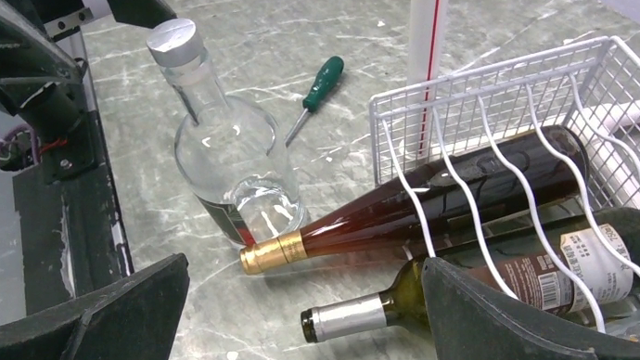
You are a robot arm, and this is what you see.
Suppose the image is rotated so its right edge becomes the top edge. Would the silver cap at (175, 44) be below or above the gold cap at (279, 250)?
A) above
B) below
B
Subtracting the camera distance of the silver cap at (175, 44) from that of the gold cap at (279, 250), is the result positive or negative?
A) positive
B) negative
A
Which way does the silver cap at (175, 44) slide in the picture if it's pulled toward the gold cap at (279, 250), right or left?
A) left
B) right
B
